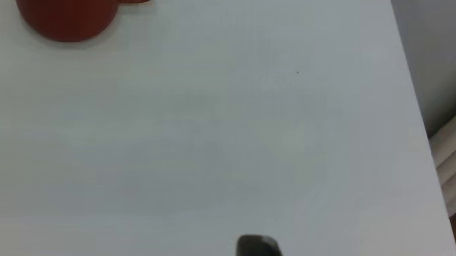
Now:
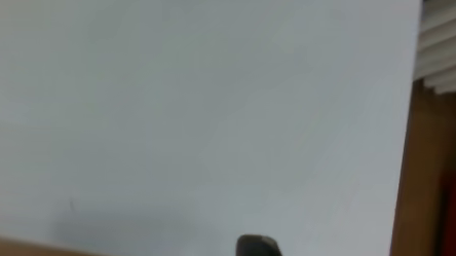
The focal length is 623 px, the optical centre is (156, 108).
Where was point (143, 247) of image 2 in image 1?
out of view
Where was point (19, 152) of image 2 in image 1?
out of view
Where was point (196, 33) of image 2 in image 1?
[228, 156]
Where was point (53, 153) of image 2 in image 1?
out of view
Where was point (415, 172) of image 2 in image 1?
out of view
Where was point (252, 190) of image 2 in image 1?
out of view
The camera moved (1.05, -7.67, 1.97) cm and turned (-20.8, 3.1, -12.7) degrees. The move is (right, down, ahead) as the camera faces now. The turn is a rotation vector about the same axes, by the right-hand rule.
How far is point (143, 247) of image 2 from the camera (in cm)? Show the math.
In image 1: out of view, so can't triangulate
Estimated depth ≈ 44.3 cm
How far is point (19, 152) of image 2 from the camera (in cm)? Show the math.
In image 1: out of view, so can't triangulate
Estimated depth ≈ 43.4 cm
